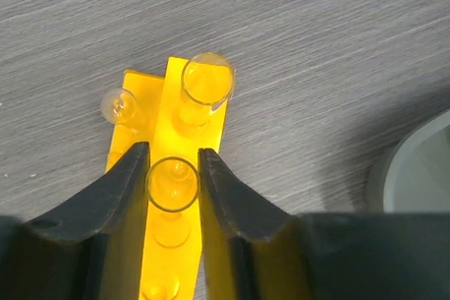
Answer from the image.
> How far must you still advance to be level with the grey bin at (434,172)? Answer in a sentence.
Projected onto the approach axis, the distance from the fingertips to the grey bin at (434,172) comes to 8.2 cm.
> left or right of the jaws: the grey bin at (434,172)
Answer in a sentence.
To bring the tool in line with the grey bin at (434,172), nudge it right.
